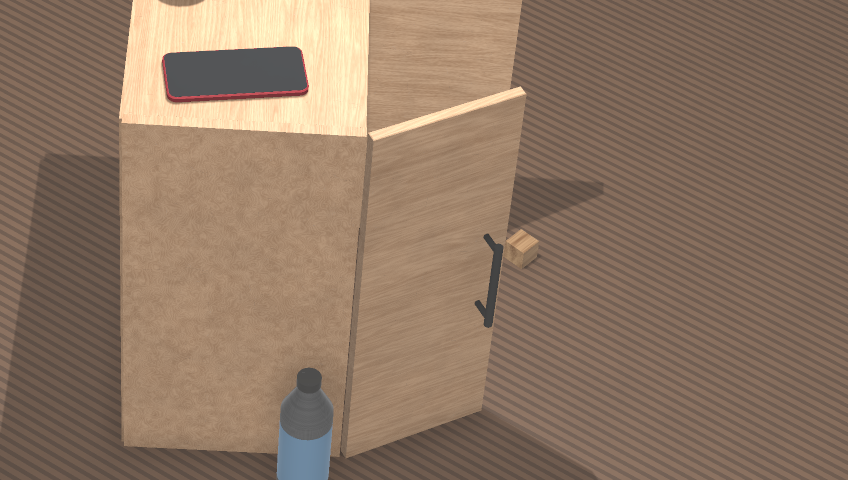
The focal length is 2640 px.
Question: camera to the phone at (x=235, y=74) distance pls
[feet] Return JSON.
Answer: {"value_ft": 9.8}

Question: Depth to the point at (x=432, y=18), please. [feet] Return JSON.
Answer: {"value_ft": 11.0}

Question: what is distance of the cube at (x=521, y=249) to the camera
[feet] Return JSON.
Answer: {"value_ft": 11.7}

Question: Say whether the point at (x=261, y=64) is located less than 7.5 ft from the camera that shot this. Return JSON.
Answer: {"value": false}

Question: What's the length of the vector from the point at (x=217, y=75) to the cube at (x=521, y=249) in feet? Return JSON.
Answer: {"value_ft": 2.4}

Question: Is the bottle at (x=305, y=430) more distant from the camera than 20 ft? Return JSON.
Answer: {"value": false}

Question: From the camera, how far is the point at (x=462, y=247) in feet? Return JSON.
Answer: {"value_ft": 10.3}

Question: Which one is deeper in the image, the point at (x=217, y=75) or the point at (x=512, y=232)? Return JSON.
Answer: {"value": "point at (x=512, y=232)"}

